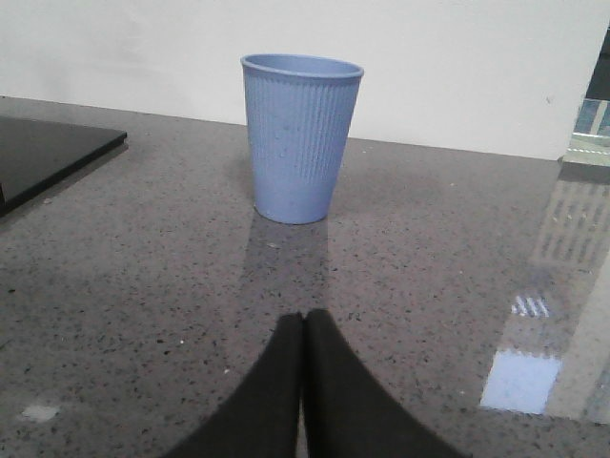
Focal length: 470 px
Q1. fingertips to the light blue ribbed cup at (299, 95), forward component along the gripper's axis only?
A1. 0.192 metres

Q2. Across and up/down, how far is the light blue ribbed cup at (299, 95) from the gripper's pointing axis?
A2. 0.003 metres left, 0.041 metres up

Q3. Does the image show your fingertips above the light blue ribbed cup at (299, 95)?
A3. no

